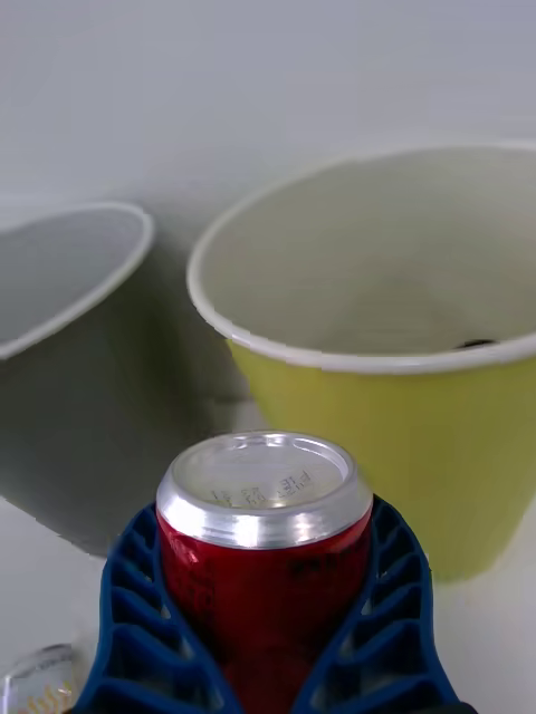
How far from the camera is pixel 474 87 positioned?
237 mm

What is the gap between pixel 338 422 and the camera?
17.2 centimetres

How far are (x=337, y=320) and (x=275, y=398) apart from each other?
0.169m

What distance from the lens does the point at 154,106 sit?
270mm

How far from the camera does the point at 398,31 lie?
226mm

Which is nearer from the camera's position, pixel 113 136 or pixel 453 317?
pixel 113 136

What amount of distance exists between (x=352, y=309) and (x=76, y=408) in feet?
0.686

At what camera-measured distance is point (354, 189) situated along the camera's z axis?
0.923 feet

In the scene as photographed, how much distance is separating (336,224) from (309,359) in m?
0.175

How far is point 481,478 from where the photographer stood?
0.189 m

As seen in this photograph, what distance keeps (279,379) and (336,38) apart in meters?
0.193

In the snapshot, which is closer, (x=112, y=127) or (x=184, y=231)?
(x=112, y=127)

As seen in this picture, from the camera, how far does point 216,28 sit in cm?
23.8

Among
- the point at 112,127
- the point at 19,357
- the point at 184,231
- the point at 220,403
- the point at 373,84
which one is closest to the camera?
the point at 19,357

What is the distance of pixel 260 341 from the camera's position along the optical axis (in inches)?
6.34

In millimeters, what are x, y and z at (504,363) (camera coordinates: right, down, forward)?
(71, 2, 131)

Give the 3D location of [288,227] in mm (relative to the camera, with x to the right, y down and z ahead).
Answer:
(15, -86, 286)
